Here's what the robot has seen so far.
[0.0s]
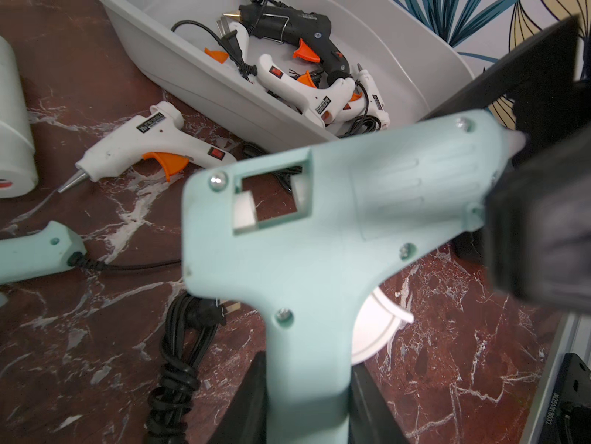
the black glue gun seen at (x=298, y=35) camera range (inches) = 15
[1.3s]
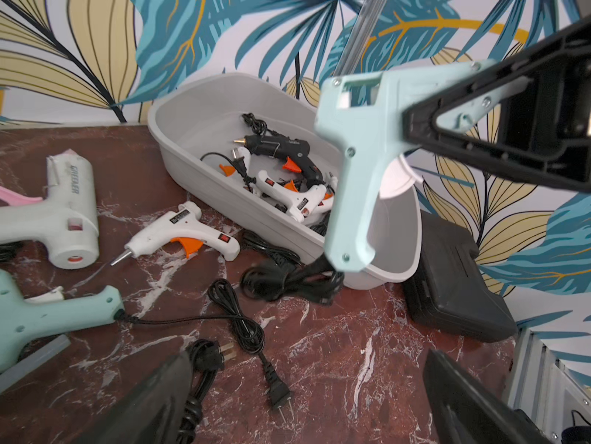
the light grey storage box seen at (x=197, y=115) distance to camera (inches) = 19
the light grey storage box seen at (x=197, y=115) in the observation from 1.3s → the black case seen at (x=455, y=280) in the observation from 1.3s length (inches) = 22
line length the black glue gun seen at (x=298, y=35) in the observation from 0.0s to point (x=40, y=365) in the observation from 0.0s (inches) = 18
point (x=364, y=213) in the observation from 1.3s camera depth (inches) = 6
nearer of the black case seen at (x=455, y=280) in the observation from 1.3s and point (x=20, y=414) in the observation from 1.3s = point (x=20, y=414) in the observation from 1.3s
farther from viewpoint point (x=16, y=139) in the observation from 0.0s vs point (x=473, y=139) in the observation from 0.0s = point (x=16, y=139) in the observation from 0.0s
